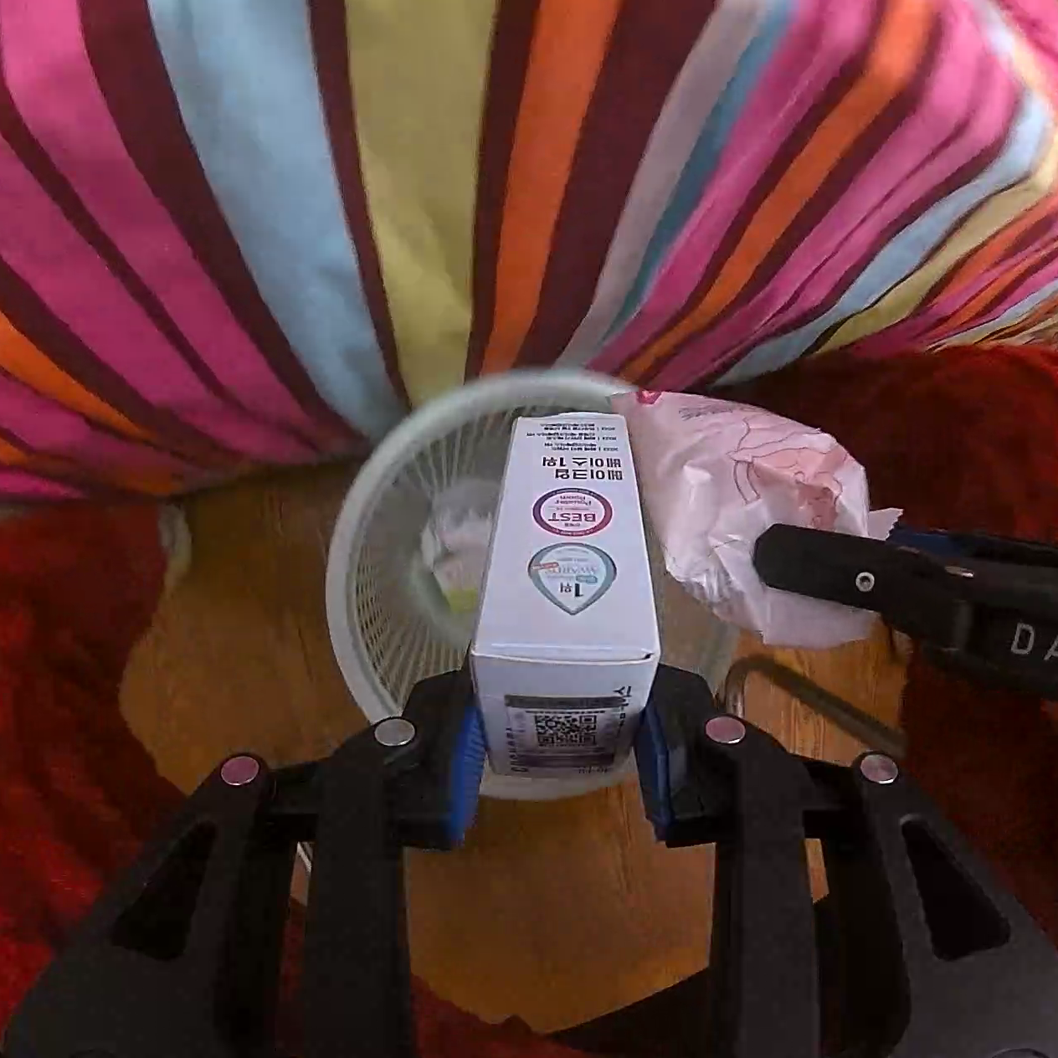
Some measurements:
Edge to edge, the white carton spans 2.9 centimeters.
